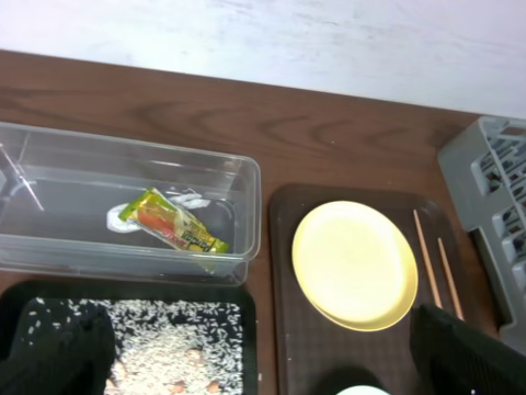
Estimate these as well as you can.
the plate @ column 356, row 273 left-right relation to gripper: right
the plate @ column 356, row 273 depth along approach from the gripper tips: 0.329m
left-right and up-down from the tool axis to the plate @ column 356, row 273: 0.137m right, then 0.241m down
